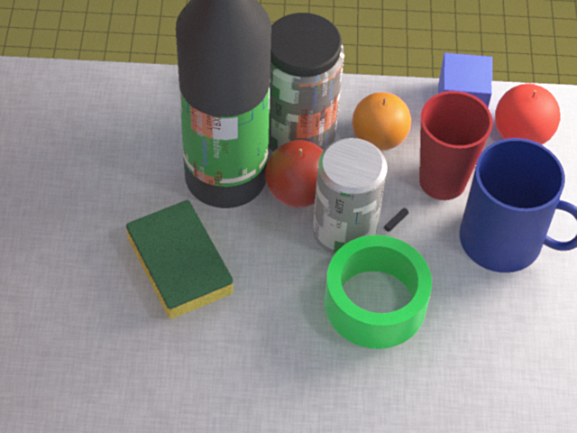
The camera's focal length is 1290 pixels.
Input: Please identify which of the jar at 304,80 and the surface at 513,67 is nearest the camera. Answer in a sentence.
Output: Weighing the jar at 304,80 against the surface at 513,67 for camera distance, the nearer is the jar at 304,80.
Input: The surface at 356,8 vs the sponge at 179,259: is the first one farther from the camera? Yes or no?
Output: yes
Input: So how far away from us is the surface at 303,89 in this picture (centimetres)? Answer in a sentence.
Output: In camera coordinates, the surface at 303,89 has a depth of 129 centimetres.
